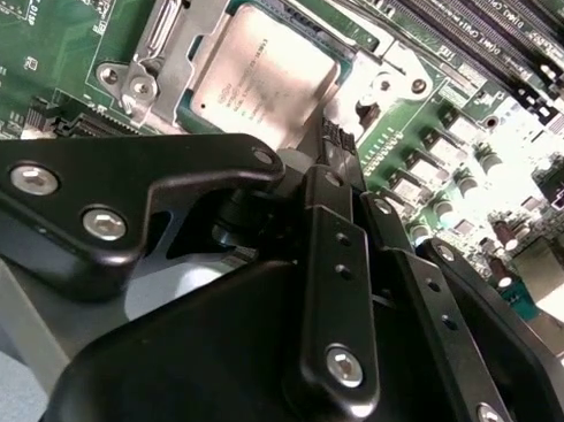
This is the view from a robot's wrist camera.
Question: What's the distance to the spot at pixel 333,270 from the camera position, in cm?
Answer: 8.7 centimetres

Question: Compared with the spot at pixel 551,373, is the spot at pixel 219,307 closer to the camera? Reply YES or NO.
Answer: YES

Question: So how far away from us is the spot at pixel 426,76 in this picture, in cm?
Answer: 16.1 centimetres

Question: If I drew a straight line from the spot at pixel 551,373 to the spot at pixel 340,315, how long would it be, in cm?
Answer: 5.6 centimetres

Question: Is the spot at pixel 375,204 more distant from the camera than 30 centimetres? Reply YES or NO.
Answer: NO

